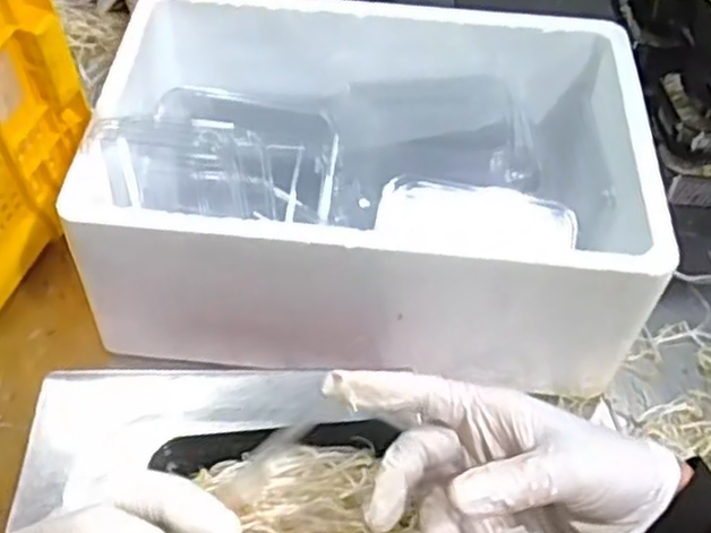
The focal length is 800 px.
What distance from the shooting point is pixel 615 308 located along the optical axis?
64.5 cm

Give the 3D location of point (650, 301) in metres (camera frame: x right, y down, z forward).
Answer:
(0.230, 0.027, 0.636)

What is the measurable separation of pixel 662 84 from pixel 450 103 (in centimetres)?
23.6

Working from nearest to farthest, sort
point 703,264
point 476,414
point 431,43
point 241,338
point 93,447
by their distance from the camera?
1. point 476,414
2. point 93,447
3. point 241,338
4. point 431,43
5. point 703,264

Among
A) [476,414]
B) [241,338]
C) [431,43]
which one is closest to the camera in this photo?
[476,414]

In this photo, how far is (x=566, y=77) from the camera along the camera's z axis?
0.82 m

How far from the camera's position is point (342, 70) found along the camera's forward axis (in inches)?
32.76

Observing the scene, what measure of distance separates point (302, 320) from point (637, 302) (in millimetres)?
273

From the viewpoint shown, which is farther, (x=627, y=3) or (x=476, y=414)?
(x=627, y=3)

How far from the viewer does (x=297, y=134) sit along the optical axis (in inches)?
30.61

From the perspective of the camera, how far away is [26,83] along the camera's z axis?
716 mm

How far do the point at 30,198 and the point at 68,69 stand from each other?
137mm

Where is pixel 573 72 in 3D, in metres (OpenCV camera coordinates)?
(0.222, -0.198, 0.820)

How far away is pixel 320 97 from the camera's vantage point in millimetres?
850

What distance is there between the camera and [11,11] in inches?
26.01

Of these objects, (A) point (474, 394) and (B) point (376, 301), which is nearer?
(A) point (474, 394)

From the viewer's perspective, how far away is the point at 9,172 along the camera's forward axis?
0.73 meters

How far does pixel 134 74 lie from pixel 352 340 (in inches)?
12.51

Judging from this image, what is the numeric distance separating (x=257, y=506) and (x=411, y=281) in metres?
0.23

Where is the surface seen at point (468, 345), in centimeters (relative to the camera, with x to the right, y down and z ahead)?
(9.6, 6.7, 69.0)

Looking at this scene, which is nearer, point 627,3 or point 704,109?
point 704,109

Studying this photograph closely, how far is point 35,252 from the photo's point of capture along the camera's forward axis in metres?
0.80

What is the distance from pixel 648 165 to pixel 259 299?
0.34 m
